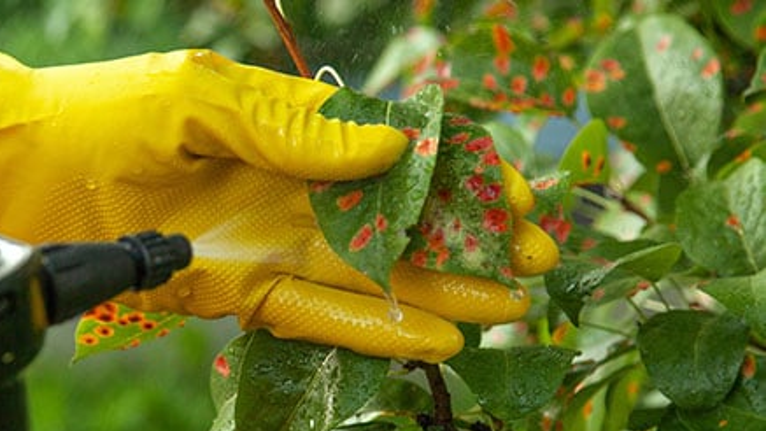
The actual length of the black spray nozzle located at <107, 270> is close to 5.3 centimetres.
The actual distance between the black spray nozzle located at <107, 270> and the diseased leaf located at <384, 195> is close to 15.9 centimetres.
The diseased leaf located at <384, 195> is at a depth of 91.6 centimetres.
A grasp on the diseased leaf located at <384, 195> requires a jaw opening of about 4.5 centimetres.
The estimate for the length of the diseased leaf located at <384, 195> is 7.7 centimetres.
